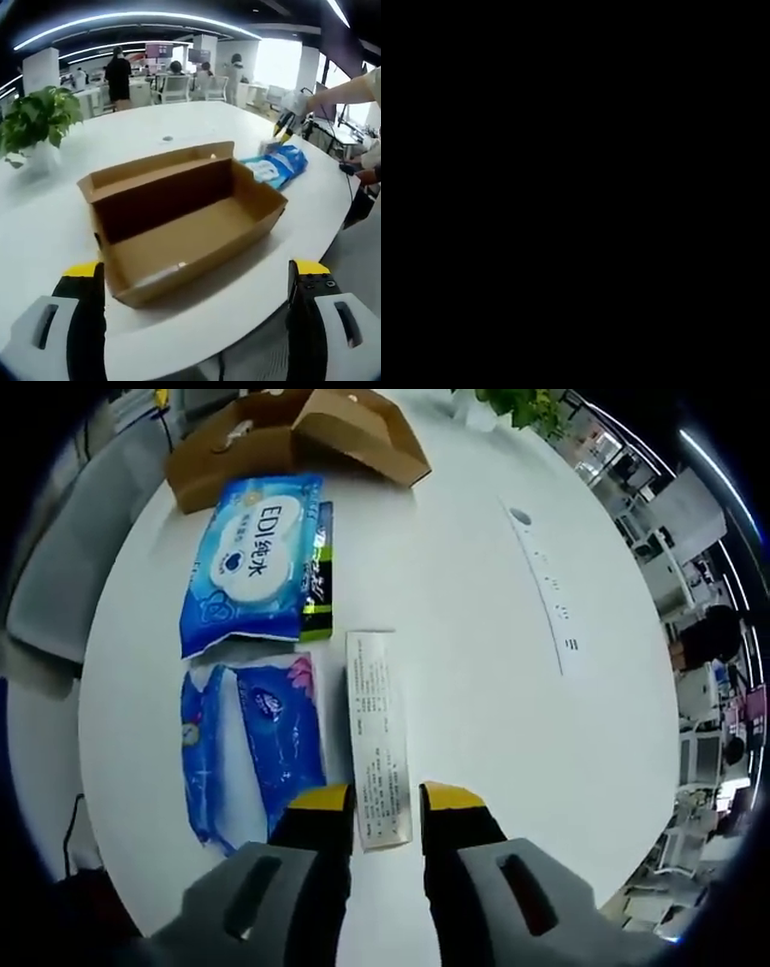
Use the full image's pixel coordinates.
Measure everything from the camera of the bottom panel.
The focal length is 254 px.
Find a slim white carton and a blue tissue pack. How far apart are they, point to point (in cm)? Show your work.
Slim white carton: pixel (373, 739), depth ≈ 12.1 cm
Blue tissue pack: pixel (260, 749), depth ≈ 11.4 cm
Gap across the image ≈ 5.8 cm
Depth gap = 12.1 - 11.4 = 0.7 cm
Straight-line distance = sqrt(gap across the image^2 + depth gap^2) = sqrt(5.8^2 + 0.7^2) = 5.8 cm
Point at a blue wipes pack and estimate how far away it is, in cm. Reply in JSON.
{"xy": [255, 565], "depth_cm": 16.0}
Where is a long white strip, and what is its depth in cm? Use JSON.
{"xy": [542, 588], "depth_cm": 26.0}
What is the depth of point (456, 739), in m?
0.19
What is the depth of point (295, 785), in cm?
11.4
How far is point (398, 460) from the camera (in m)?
0.20
